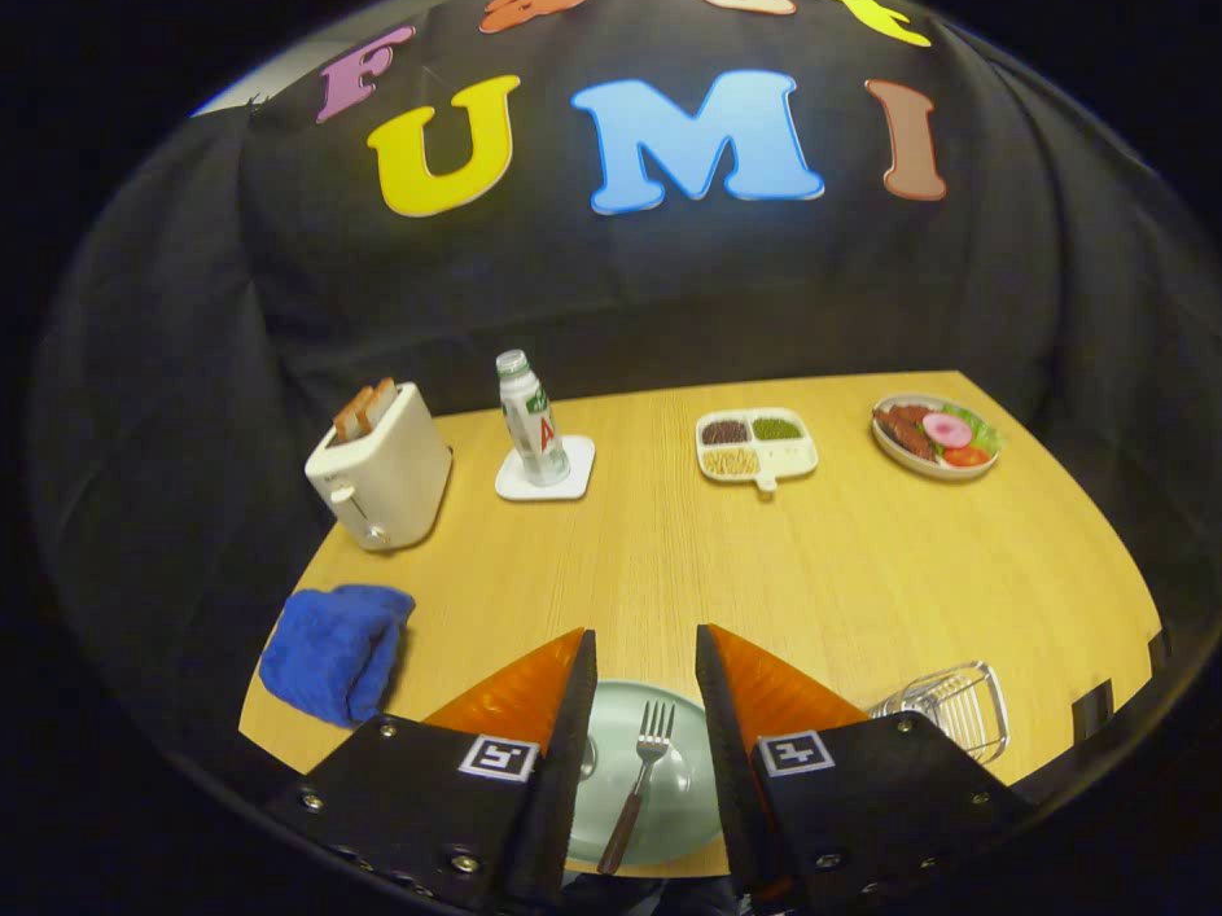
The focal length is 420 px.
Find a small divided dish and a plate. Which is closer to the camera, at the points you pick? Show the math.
Small divided dish: pixel (739, 458), depth ≈ 50.9 cm
Plate: pixel (953, 473), depth ≈ 41.9 cm
Depths: 41.9 < 50.9
Closer to the camera: plate
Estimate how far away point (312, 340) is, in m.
0.567
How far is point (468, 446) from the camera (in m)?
0.603
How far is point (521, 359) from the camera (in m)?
0.431
